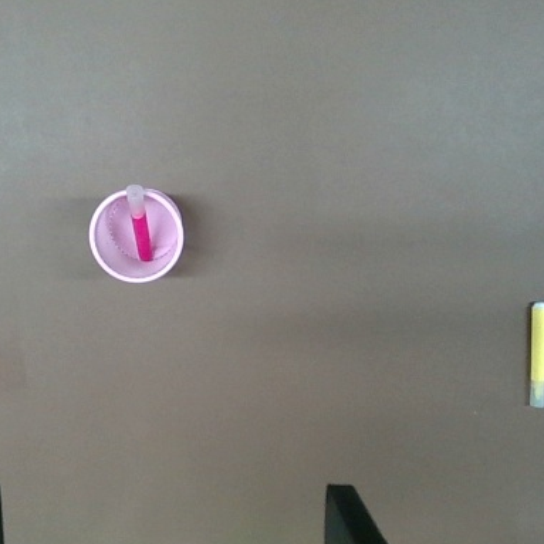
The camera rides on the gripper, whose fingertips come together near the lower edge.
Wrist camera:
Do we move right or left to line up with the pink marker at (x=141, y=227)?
left
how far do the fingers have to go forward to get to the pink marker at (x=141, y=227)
39.9 centimetres
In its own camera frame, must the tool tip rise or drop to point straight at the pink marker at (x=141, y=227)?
up
